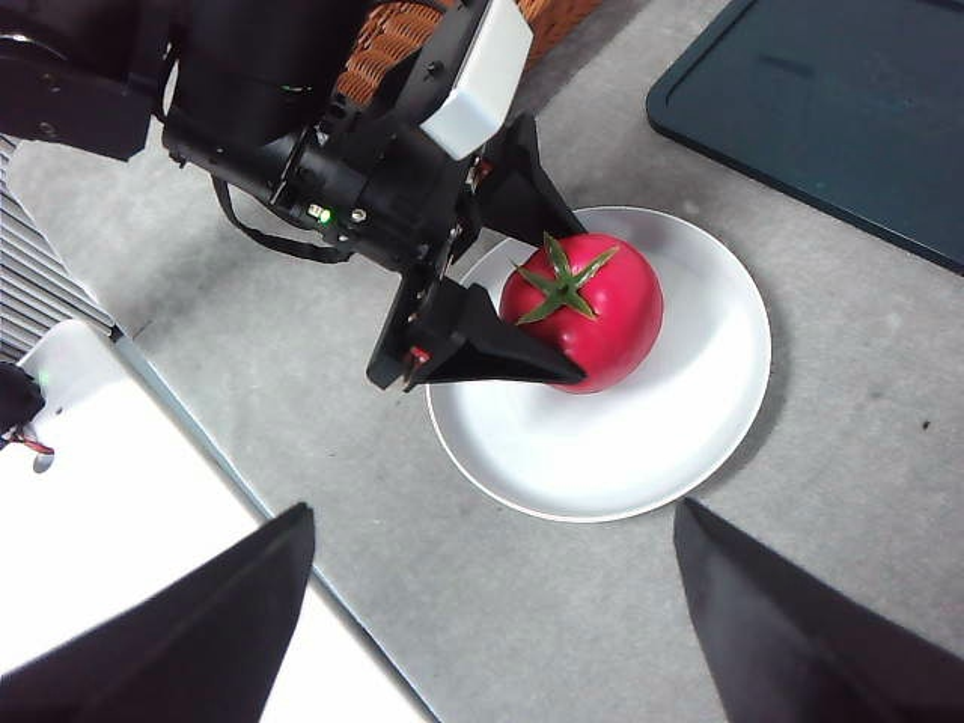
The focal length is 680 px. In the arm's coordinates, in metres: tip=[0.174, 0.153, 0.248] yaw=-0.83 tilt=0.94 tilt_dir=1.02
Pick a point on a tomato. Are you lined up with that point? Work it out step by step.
Tomato: pixel (589, 311)
Going straight down, the gripper lands at: (665, 660)
Error right in the picture ≈ -0.006 m
Error up in the picture ≈ 0.138 m
Picture right, in the arm's axes = (cos(yaw), sin(yaw)) = (cos(-0.83), sin(-0.83)) = (0.675, -0.738)
Picture up, in the arm's axes = (-sin(yaw), cos(yaw)) = (0.738, 0.675)
Move = error right * picture right + error up * picture up = -0.006 * (0.675, -0.738) + 0.138 * (0.738, 0.675) = (0.098, 0.098) m
Target = tip + move = (0.174, 0.153) + (0.098, 0.098) = (0.272, 0.251) m
Distance to move = sqrt(0.098^2 + 0.098^2) = 0.139 m
Lined up (within 0.02 m)? 0.139 >= 0.02, so no
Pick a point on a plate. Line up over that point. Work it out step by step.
Plate: pixel (661, 452)
Going straight down, the gripper lands at: (665, 660)
Error right in the picture ≈ 0.011 m
Error up in the picture ≈ 0.095 m
Picture right, in the arm's axes = (cos(yaw), sin(yaw)) = (cos(-0.83), sin(-0.83)) = (0.675, -0.738)
Picture up, in the arm's axes = (-sin(yaw), cos(yaw)) = (0.738, 0.675)
Move = error right * picture right + error up * picture up = 0.011 * (0.675, -0.738) + 0.095 * (0.738, 0.675) = (0.078, 0.056) m
Target = tip + move = (0.174, 0.153) + (0.078, 0.056) = (0.252, 0.209) m
Distance to move = sqrt(0.078^2 + 0.056^2) = 0.096 m
Already lined up (within 0.02 m)? 0.096 >= 0.02, so no
